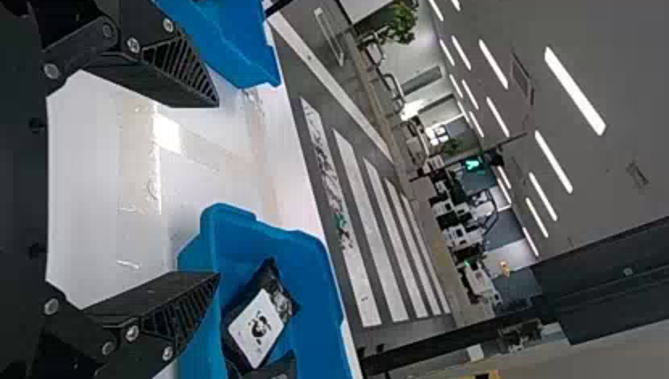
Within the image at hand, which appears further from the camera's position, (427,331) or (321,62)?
(321,62)

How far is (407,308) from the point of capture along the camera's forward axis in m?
3.787

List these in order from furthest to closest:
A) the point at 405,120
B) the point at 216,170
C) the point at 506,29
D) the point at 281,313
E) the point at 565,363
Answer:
the point at 405,120 > the point at 506,29 > the point at 565,363 > the point at 216,170 > the point at 281,313

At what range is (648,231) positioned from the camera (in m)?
1.384

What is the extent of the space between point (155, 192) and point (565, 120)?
554.7 cm

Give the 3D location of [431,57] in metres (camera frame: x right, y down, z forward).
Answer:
(2.132, -2.917, 7.628)

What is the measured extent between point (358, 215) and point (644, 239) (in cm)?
246.3

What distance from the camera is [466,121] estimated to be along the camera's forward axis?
301.56 inches

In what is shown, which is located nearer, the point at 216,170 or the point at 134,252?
the point at 134,252

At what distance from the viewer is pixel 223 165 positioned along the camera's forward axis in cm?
51.7

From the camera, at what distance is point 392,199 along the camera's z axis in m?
5.616

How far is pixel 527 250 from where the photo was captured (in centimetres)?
865.8

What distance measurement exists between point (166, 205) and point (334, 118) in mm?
4139

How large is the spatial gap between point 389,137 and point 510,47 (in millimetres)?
2884

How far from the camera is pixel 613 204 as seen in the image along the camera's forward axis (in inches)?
171.98

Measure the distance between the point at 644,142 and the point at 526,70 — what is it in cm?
241.6

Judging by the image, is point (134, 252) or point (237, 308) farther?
point (237, 308)

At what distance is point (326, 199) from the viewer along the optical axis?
3.005 metres

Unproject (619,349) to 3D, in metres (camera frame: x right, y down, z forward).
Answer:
(1.493, 0.836, 1.797)

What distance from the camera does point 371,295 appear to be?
300.6 centimetres

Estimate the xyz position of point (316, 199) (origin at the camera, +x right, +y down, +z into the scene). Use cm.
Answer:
(-14.0, 7.7, 281.3)

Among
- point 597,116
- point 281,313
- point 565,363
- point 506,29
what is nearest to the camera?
point 281,313

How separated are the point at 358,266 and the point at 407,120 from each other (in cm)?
555.5
